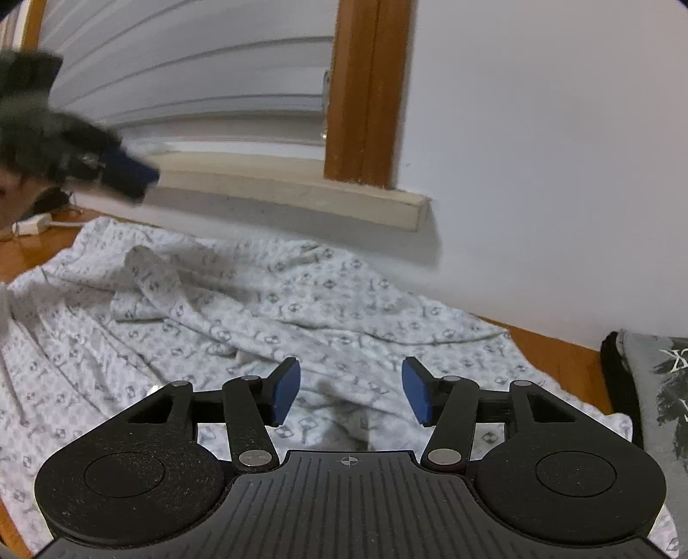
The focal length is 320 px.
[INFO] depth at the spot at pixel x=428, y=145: 11.0 in
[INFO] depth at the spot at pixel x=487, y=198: 11.0 in
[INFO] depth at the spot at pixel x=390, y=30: 8.9 in
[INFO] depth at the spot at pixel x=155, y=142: 19.8 in
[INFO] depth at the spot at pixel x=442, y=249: 12.7 in
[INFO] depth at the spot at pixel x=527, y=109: 8.8 in
